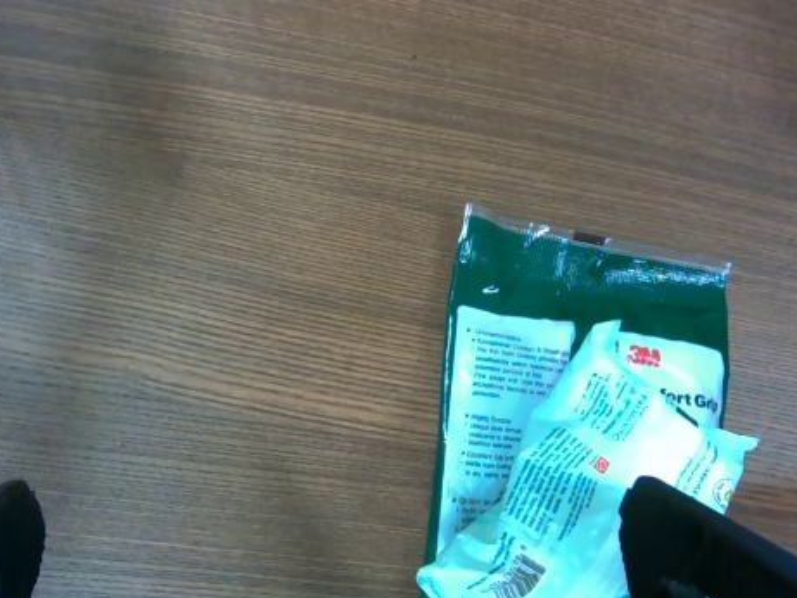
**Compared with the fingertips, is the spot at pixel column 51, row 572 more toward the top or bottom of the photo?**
bottom

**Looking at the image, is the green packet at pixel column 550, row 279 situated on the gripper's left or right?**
right

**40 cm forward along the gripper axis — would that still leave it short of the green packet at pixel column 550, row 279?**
nope

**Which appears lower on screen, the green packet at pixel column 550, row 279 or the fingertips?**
the fingertips

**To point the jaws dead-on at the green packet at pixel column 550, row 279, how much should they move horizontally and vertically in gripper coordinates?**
right 9.6 cm and down 2.4 cm

